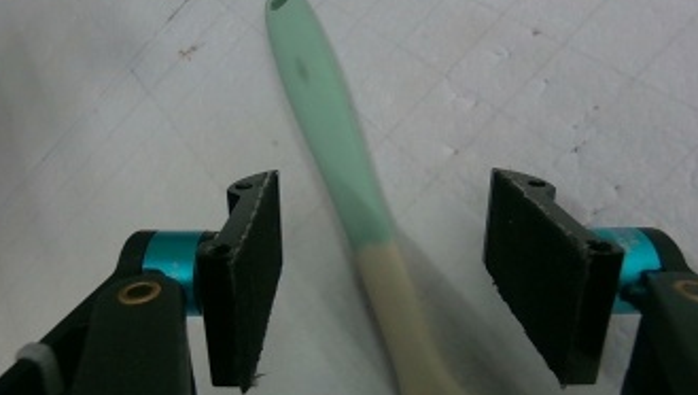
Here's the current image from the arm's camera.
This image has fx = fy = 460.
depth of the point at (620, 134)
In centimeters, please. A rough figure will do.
11 cm.

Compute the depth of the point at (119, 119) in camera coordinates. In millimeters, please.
186 mm.

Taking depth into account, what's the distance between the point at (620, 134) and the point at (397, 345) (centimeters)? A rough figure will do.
7 cm.

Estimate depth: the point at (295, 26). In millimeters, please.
153 mm.

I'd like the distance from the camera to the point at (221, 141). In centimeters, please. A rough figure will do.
16 cm.

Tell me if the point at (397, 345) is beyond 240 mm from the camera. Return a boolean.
False

